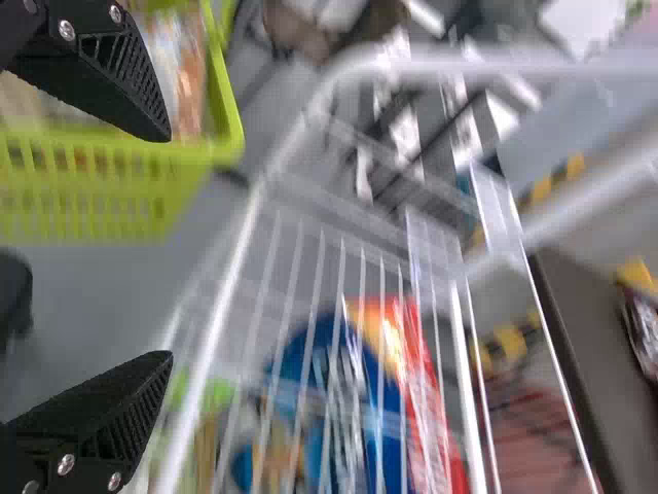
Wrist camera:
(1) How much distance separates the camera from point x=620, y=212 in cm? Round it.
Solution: around 142 centimeters
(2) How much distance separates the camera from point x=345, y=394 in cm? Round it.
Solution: around 37 centimeters
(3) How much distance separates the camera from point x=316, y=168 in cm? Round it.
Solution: around 206 centimeters
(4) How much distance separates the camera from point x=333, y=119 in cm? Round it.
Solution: around 240 centimeters
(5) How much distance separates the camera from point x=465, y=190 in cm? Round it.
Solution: around 242 centimeters
